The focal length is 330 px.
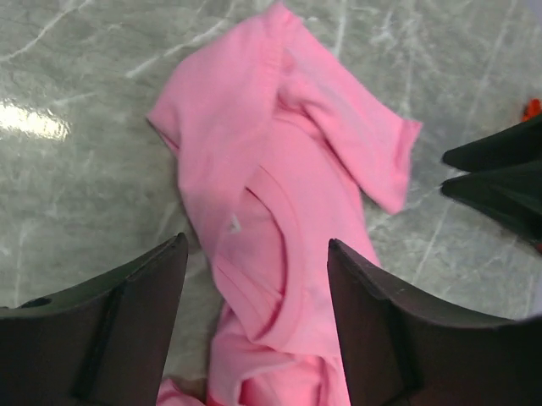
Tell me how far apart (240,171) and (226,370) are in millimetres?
137

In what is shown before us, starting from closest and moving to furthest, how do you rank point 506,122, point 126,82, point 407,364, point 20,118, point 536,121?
1. point 407,364
2. point 20,118
3. point 126,82
4. point 536,121
5. point 506,122

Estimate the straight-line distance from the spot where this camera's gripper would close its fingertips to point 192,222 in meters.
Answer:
0.084

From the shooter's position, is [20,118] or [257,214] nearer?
[20,118]

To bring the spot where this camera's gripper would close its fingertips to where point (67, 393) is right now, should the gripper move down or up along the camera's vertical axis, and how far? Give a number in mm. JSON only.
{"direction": "down", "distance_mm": 21}

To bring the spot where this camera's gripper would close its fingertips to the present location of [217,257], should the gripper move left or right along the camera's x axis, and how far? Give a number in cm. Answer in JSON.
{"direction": "left", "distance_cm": 3.1}

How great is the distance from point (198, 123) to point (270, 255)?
0.108 metres

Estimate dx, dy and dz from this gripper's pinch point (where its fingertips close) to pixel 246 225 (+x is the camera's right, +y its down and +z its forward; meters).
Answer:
(-0.011, -0.003, 0.092)

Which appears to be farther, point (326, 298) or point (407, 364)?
point (326, 298)

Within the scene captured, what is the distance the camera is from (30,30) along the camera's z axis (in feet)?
0.577

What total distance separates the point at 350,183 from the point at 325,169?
0.134 feet

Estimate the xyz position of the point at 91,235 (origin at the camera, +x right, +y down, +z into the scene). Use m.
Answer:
(-0.110, 0.019, 0.202)

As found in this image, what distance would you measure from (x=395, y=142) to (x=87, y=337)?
33.6cm

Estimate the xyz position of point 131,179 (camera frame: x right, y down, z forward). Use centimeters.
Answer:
(-8.8, -1.6, 21.2)

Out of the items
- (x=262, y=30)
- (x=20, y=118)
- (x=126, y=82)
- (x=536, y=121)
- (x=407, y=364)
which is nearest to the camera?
(x=407, y=364)

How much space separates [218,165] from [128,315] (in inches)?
5.38

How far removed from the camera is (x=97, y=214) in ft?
0.665

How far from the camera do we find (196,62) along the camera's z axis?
21.0 cm

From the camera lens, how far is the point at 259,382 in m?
0.268

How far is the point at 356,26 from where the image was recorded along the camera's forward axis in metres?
0.307

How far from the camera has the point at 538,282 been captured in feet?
2.113

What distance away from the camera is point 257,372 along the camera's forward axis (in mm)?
219

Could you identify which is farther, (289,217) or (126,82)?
(289,217)

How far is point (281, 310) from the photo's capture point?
0.240 metres

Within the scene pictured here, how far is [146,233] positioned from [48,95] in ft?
0.321

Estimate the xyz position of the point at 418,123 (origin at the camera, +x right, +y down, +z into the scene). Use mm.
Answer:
(159, -88, 353)

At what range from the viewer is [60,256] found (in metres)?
0.194
